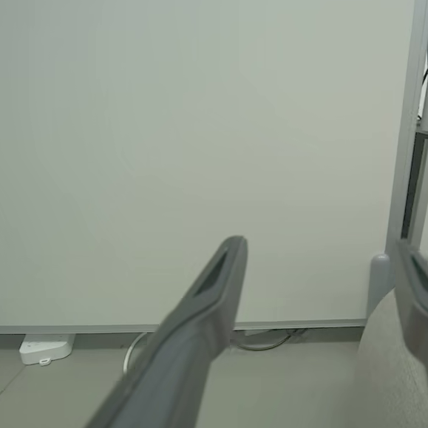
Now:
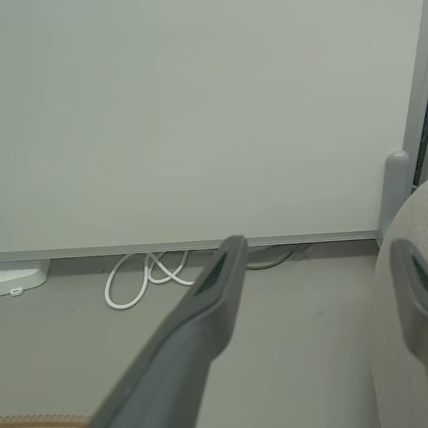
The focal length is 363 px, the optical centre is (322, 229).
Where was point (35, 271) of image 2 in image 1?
[63, 344]
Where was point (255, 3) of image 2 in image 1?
[272, 147]
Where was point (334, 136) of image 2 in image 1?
[328, 241]
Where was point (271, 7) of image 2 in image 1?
[283, 150]
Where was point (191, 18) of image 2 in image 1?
[224, 156]
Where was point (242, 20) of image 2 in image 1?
[261, 158]
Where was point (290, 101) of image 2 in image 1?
[294, 215]
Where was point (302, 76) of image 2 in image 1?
[304, 197]
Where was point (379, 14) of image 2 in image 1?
[363, 156]
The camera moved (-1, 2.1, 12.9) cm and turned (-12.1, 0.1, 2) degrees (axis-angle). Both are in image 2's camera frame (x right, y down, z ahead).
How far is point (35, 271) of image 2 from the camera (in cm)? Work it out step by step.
Same point in image 1: (63, 344)
Lens distortion: too large to triangulate
Depth: about 66.6 cm
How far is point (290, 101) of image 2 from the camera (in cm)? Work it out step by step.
Same point in image 1: (294, 215)
Lens distortion: small
Without the rotation = (294, 215) rotated by (12.1, -0.1, -2) degrees = (291, 137)
Disparity in y = 137 - 101 = 36 px
Pixels from centre = 137 - 229 = -92 px
Depth = (focal length * move down - pixels from centre * move ahead) / disparity = (363 * 2.1 - (-92) * 12.9) / 36 = (762.3 - (-1186.8)) / 36 = 1949.1 / 36 = 54.1 cm
